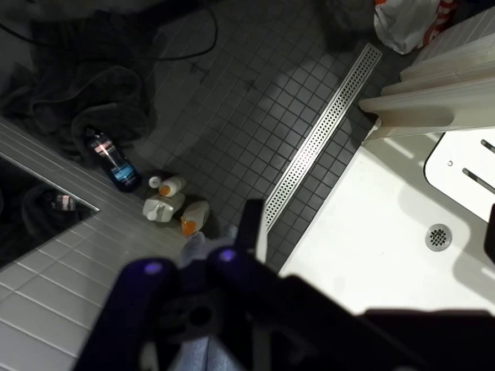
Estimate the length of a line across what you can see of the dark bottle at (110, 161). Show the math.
True span: about 24.6 cm
Edge pixels: (85, 131), (134, 189)
Span in the image = sqrt((134 - 85)^2 + (189 - 131)^2) = 76 px
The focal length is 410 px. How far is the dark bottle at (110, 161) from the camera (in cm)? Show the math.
Depth = focal length * true span / span in the image = 410 * 24.6 / 76 = 132.7 cm
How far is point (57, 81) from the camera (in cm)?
131.2
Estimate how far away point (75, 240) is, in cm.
90.4
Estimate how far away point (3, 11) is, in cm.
138.5
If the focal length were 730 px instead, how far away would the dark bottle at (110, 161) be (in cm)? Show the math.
Depth = focal length * true span / span in the image = 730 * 24.6 / 76 = 236.3 cm
